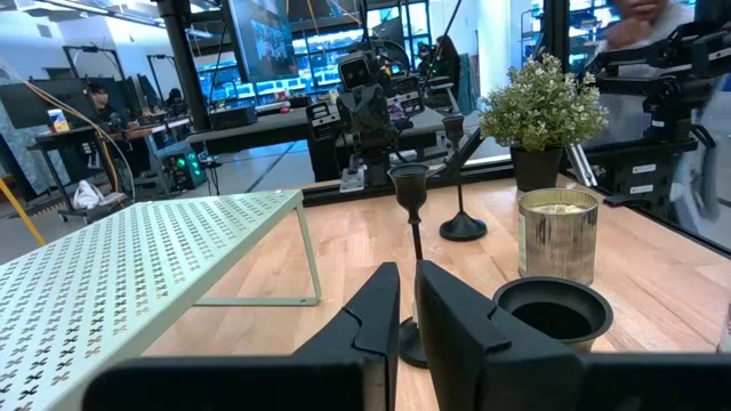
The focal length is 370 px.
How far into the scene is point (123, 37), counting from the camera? Approximately 179.4 inches.
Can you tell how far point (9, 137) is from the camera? Approximately 154.6 inches.
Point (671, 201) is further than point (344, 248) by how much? Approximately 9.1 inches.
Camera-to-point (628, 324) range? Approximately 12.7 inches.
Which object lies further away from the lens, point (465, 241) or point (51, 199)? Point (51, 199).
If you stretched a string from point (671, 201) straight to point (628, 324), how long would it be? Approximately 25.5 inches.
